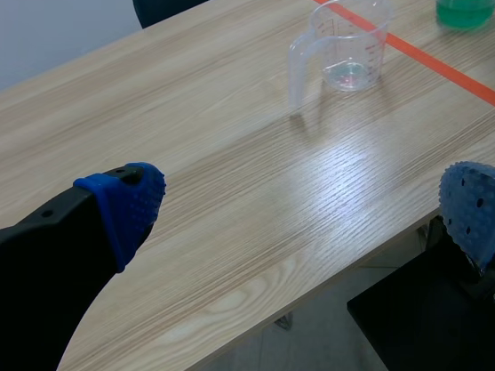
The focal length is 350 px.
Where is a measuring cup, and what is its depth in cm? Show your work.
Pixel: (346, 64)
Opposite edges: (288, 61), (386, 33)
Apparent span = √((386 - 288)² + (61 - 33)²) = 102 px
Actual span ≈ 11.2 cm
Distance from the camera = focal length × actual span / apparent span = 350 × 11.2 / 102 = 38.4 cm
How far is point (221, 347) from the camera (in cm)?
27.9
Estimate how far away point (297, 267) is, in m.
0.309
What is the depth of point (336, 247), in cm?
31.4
